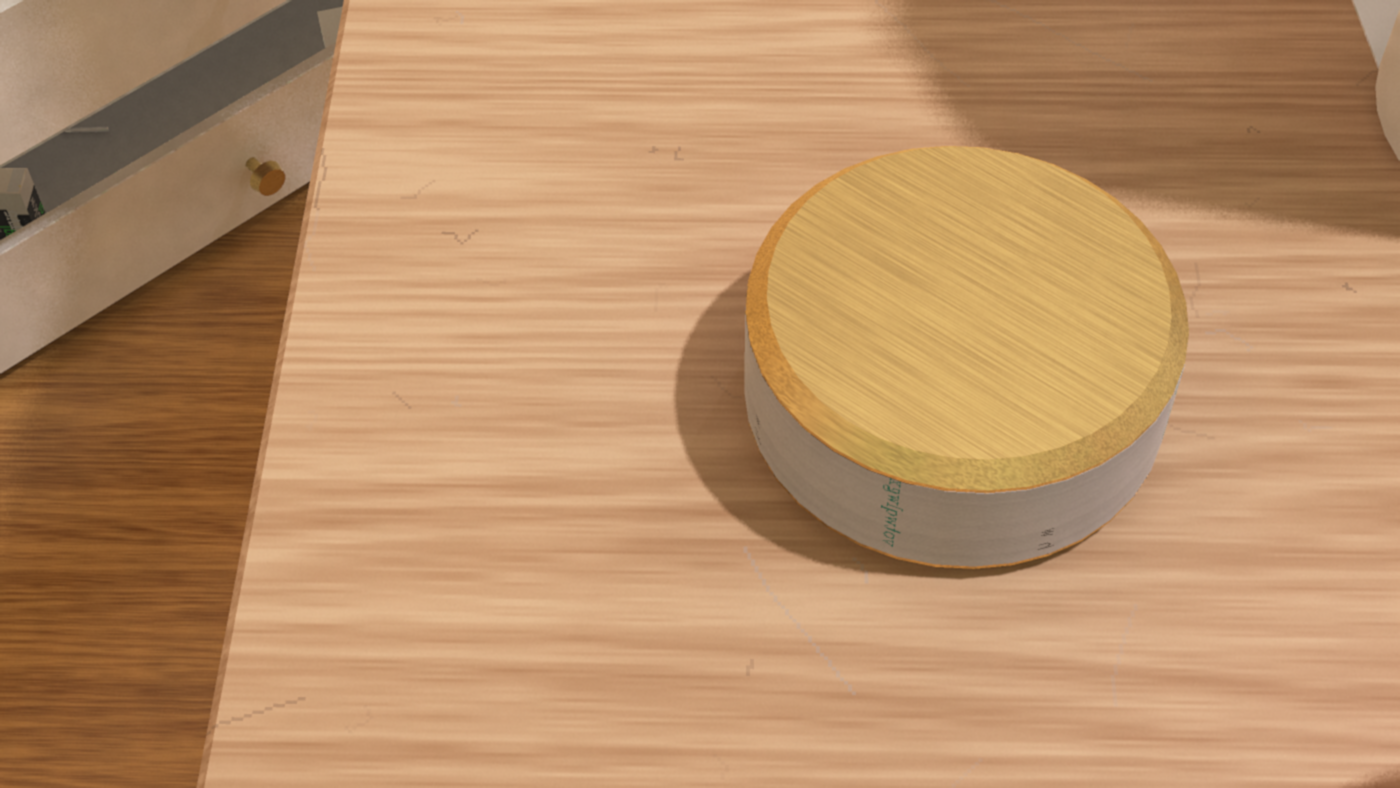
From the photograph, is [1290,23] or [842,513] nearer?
[842,513]

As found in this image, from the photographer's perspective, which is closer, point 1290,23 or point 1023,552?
point 1023,552

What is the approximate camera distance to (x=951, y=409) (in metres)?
0.368

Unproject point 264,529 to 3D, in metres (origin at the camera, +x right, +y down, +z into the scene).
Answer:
(-0.086, 0.027, 0.396)

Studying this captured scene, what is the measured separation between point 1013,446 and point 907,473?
2.0 centimetres

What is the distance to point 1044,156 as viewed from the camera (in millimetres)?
453

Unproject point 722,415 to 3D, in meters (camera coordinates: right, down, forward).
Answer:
(0.005, 0.004, 0.411)

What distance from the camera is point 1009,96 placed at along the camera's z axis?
0.464 meters

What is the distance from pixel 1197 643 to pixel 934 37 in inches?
6.62

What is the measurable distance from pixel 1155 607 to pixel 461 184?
0.585 ft

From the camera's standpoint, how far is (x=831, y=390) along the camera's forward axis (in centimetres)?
37.1

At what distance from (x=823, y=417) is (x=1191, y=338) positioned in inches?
3.83

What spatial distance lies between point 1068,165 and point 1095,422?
103 millimetres

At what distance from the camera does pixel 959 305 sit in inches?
15.07

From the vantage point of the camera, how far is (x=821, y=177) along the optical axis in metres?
0.450

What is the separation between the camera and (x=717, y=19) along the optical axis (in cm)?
48.1

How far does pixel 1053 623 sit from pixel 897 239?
80 millimetres

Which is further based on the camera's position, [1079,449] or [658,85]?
[658,85]

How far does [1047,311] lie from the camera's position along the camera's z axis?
38.2 centimetres

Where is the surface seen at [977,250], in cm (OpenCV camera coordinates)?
(5.4, -2.8, 39.1)

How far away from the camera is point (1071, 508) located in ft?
1.228
